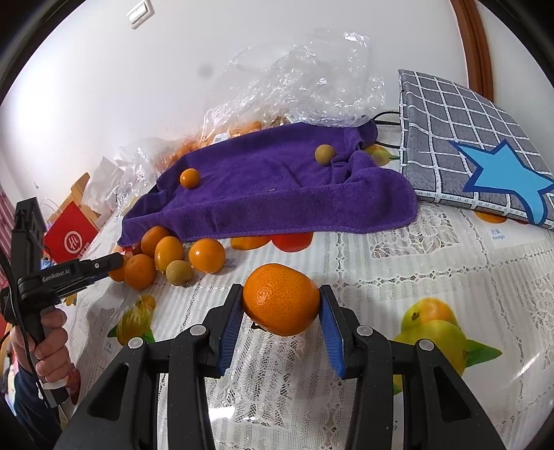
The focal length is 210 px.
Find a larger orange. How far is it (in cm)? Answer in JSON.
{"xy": [279, 297], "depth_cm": 9.9}
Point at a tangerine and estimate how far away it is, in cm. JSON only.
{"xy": [206, 253], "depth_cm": 17.3}
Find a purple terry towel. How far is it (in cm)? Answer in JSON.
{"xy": [264, 183], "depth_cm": 26.3}
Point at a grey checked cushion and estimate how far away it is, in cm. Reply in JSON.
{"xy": [441, 113], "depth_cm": 20.9}
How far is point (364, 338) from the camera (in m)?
0.071
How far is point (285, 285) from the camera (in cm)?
10.3
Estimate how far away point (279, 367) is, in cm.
11.2
